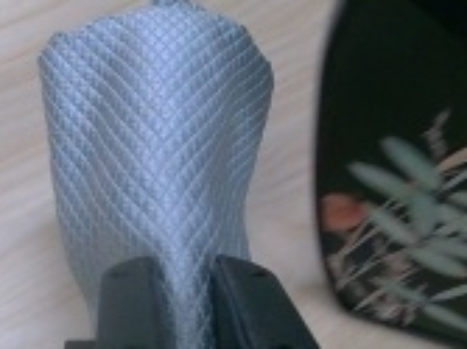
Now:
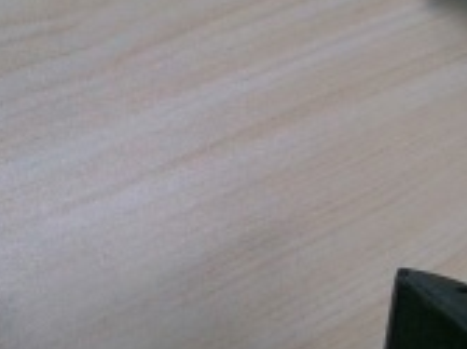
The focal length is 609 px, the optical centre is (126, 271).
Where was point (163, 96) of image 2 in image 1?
out of view
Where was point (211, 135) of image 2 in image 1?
out of view
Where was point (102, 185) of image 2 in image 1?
out of view
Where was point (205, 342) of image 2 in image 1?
out of view
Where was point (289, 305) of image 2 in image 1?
out of view
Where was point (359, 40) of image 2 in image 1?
out of view
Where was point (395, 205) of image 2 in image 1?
out of view
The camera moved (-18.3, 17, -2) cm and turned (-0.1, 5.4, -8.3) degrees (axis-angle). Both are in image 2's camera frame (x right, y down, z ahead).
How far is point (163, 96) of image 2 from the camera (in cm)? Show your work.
Same point in image 1: out of view, so can't triangulate
Depth by eye ≈ 13.7 cm
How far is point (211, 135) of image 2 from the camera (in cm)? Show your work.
Same point in image 1: out of view, so can't triangulate
Depth by eye ≈ 13.7 cm
